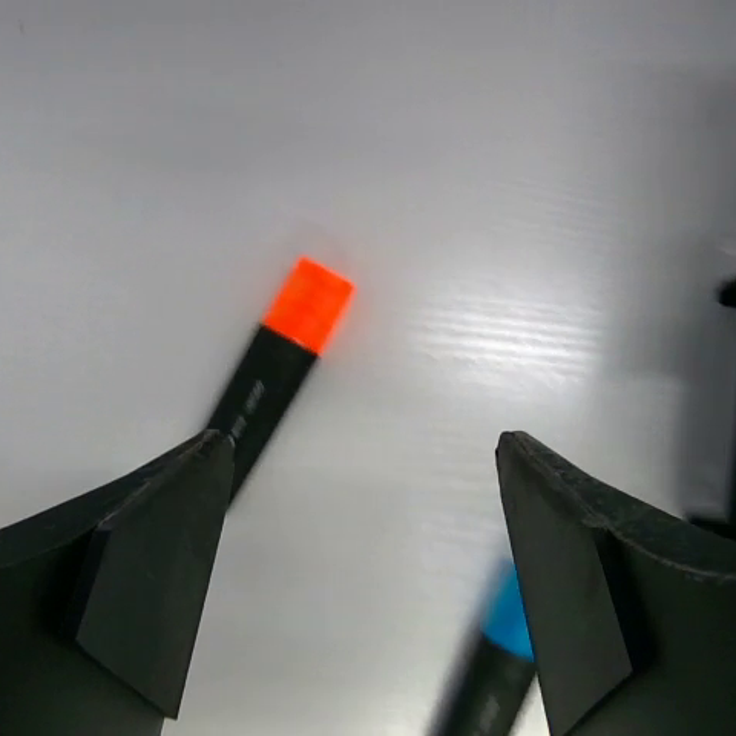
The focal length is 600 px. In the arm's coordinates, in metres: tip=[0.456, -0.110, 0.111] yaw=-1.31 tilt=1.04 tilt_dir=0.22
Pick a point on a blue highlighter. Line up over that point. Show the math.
Blue highlighter: pixel (485, 701)
Going straight down, the gripper lands at: (358, 450)
Gap right in the image ≈ 0.047 m
Gap up in the image ≈ -0.094 m
Image right, in the arm's axes = (cos(yaw), sin(yaw)) = (cos(-1.31), sin(-1.31)) = (0.258, -0.966)
Image up, in the arm's axes = (-sin(yaw), cos(yaw)) = (0.966, 0.258)
Move = gap right × image right + gap up × image up = 0.047 × (0.258, -0.966) + (-0.094) × (0.966, 0.258) = (-0.079, -0.070) m
Target = tip + move = (0.456, -0.110) + (-0.079, -0.070) = (0.377, -0.180) m
Distance to move = √((-0.079)² + (-0.070)²) = 0.106 m
Already lined up (within 0.02 m)? 0.106 ≥ 0.02, so no
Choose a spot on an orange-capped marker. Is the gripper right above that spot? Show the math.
Orange-capped marker: pixel (295, 330)
Going straight down, the gripper lands at: (358, 450)
Gap right in the image ≈ -0.024 m
Gap up in the image ≈ 0.045 m
Image right, in the arm's axes = (cos(yaw), sin(yaw)) = (cos(-1.31), sin(-1.31)) = (0.258, -0.966)
Image up, in the arm's axes = (-sin(yaw), cos(yaw)) = (0.966, 0.258)
Move = gap right × image right + gap up × image up = -0.024 × (0.258, -0.966) + 0.045 × (0.966, 0.258) = (0.037, 0.035) m
Target = tip + move = (0.456, -0.110) + (0.037, 0.035) = (0.493, -0.075) m
Distance to move = √(0.037² + 0.035²) = 0.051 m
Lined up (within 0.02 m)? 0.051 ≥ 0.02, so no
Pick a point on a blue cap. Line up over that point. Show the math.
Blue cap: pixel (506, 627)
Going straight down, the gripper lands at: (358, 450)
Gap right in the image ≈ 0.056 m
Gap up in the image ≈ -0.068 m
Image right, in the arm's axes = (cos(yaw), sin(yaw)) = (cos(-1.31), sin(-1.31)) = (0.258, -0.966)
Image up, in the arm's axes = (-sin(yaw), cos(yaw)) = (0.966, 0.258)
Move = gap right × image right + gap up × image up = 0.056 × (0.258, -0.966) + (-0.068) × (0.966, 0.258) = (-0.051, -0.072) m
Target = tip + move = (0.456, -0.110) + (-0.051, -0.072) = (0.405, -0.182) m
Distance to move = √((-0.051)² + (-0.072)²) = 0.088 m
Already lined up (within 0.02 m)? 0.088 ≥ 0.02, so no
